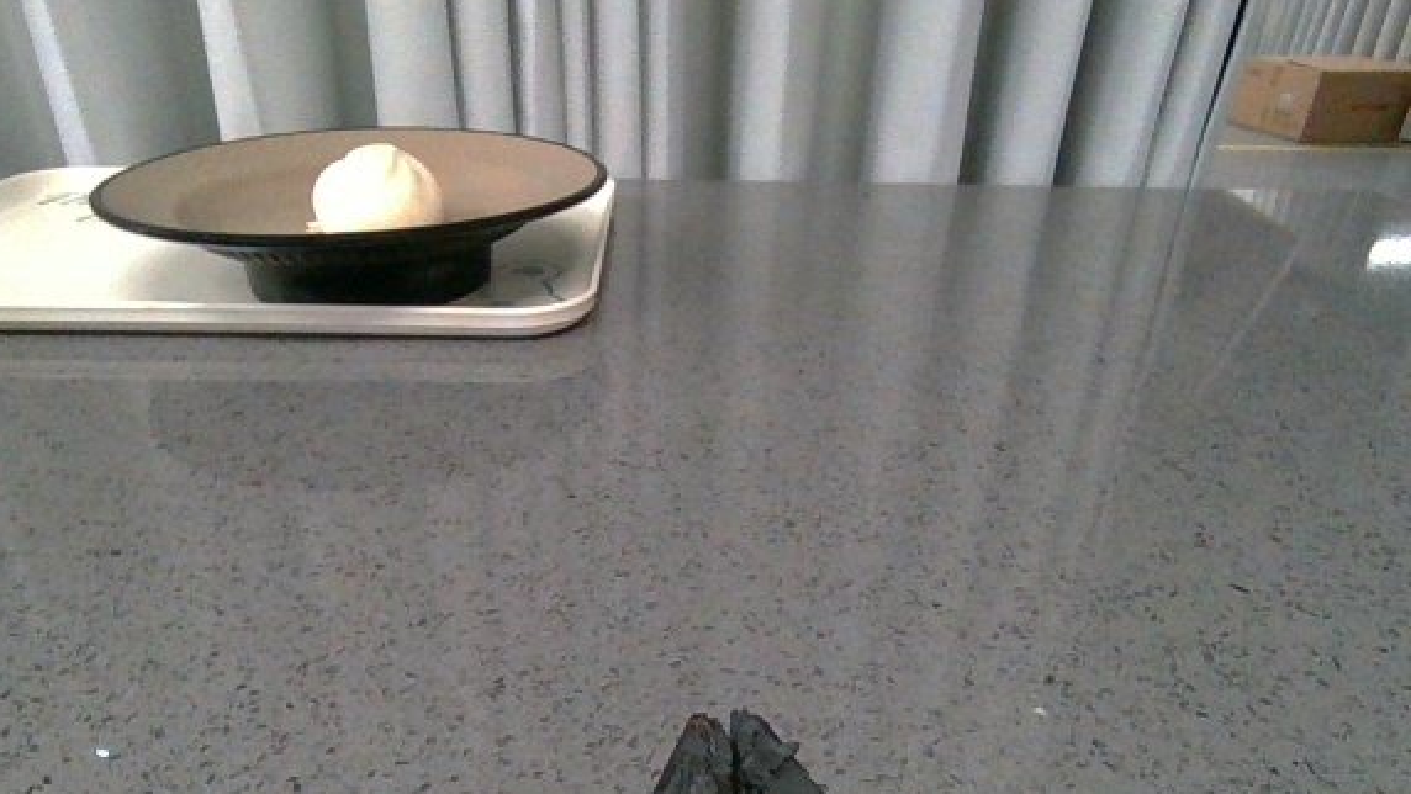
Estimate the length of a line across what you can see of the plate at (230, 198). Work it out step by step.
Actual span ≈ 17.2 cm
Opposite edges: (102, 216), (538, 216)
Span in pixels = 538 − 102 = 436 px
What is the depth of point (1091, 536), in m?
0.280
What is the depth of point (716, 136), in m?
0.684
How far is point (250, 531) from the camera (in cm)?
27.6
